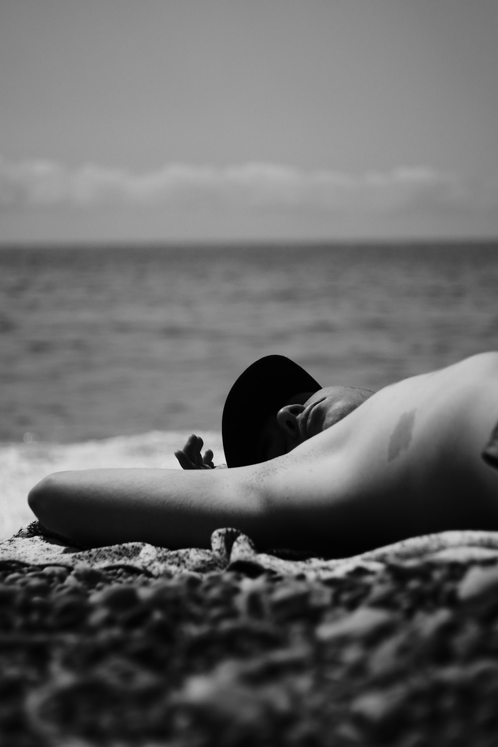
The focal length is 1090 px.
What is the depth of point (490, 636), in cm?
90.5
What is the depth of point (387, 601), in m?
0.955
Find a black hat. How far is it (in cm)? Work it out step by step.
Location: (259, 403)
Edge pixels: (225, 457), (290, 359)
Apparent size = √((290 − 225)² + (457 − 359)²) = 118 px
Physical size ≈ 17.0 cm
Depth = focal length × physical size ÷ apparent size = 1090 × 17.0 ÷ 118 = 157.0 cm
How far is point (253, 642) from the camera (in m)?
0.933
